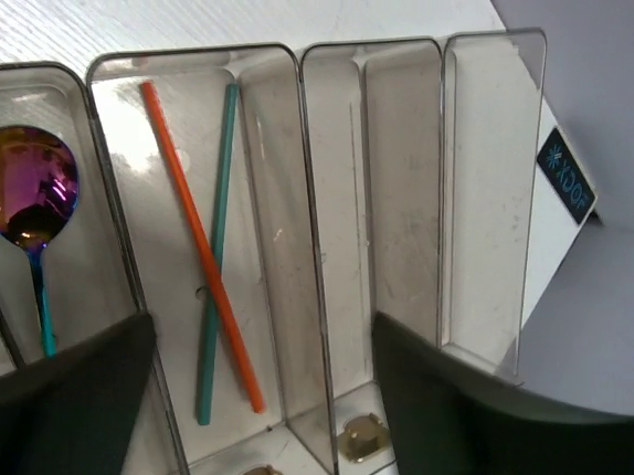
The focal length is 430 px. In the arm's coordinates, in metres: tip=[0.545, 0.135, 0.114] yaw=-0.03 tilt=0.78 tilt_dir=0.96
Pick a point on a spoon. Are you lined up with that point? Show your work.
Spoon: at (21, 170)
Going straight down, the gripper lands at: (184, 262)
Offset right in the image ≈ -0.068 m
Offset up in the image ≈ 0.049 m
Image right, in the arm's axes = (cos(yaw), sin(yaw)) = (cos(-0.03), sin(-0.03)) = (1.000, -0.030)
Image up, in the arm's axes = (-sin(yaw), cos(yaw)) = (0.030, 1.000)
Move = offset right · image right + offset up · image up = -0.068 · (1.000, -0.030) + 0.049 · (0.030, 1.000) = (-0.067, 0.051) m
Target = tip + move = (0.545, 0.135) + (-0.067, 0.051) = (0.478, 0.186) m
Distance to move = √((-0.067)² + 0.051²) = 0.084 m
Lined up (within 0.02 m)? 0.084 ≥ 0.02, so no
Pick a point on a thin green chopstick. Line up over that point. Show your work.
Thin green chopstick: at (210, 320)
Going straight down, the gripper lands at: (184, 262)
Offset right in the image ≈ 0.013 m
Offset up in the image ≈ -0.035 m
Image right, in the arm's axes = (cos(yaw), sin(yaw)) = (cos(-0.03), sin(-0.03)) = (1.000, -0.030)
Image up, in the arm's axes = (-sin(yaw), cos(yaw)) = (0.030, 1.000)
Move = offset right · image right + offset up · image up = 0.013 · (1.000, -0.030) + (-0.035) · (0.030, 1.000) = (0.012, -0.035) m
Target = tip + move = (0.545, 0.135) + (0.012, -0.035) = (0.557, 0.100) m
Distance to move = √(0.012² + (-0.035)²) = 0.037 m
Lined up already (within 0.02 m)? 0.037 ≥ 0.02, so no
